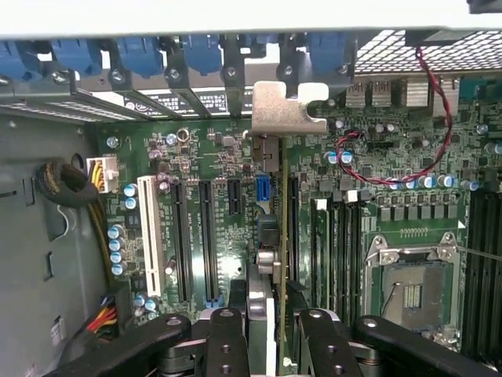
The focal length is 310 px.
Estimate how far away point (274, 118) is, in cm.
10.4
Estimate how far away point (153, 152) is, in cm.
21.0
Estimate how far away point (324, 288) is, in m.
0.238
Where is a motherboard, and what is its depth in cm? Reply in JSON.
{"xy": [194, 210], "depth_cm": 22.6}
